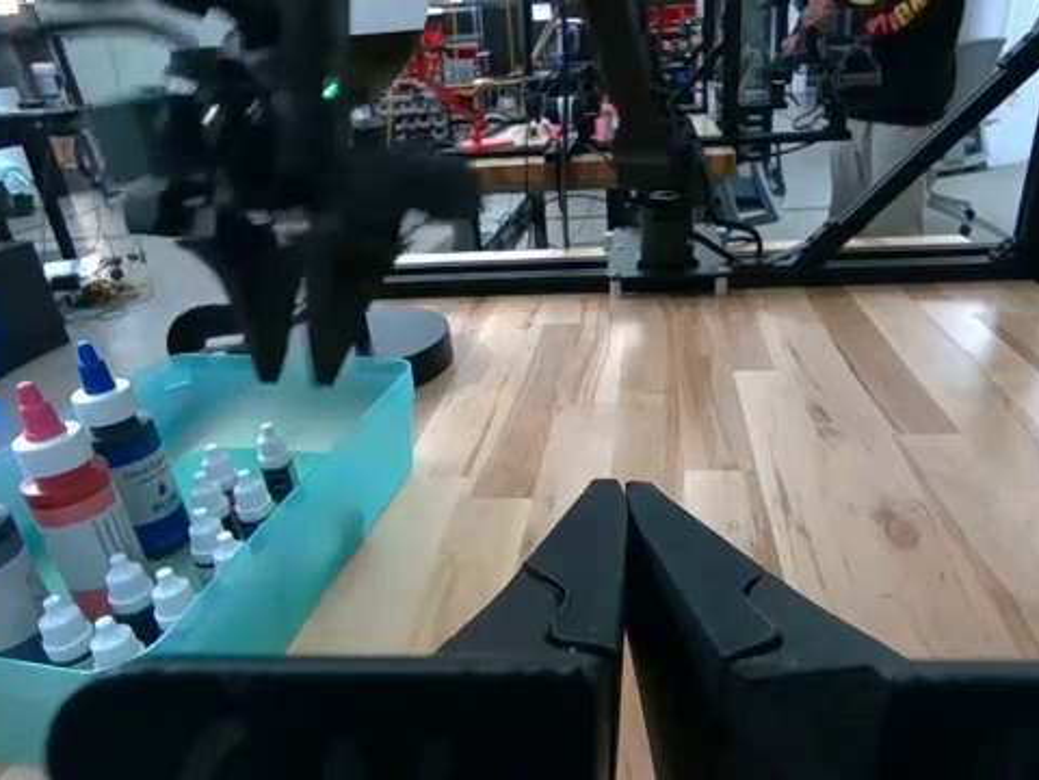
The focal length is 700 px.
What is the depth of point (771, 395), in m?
0.511
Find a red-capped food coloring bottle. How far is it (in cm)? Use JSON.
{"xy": [70, 490], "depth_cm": 31.5}
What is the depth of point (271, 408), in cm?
48.2
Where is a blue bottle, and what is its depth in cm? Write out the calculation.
Location: (113, 419)
Opposite edges: (78, 346), (178, 547)
Apparent size = √((178 − 78)² + (547 − 346)²) = 225 px
Physical size ≈ 11.8 cm
Depth = focal length × physical size / apparent size = 700 × 11.8 / 225 = 36.7 cm
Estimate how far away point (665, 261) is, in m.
0.729
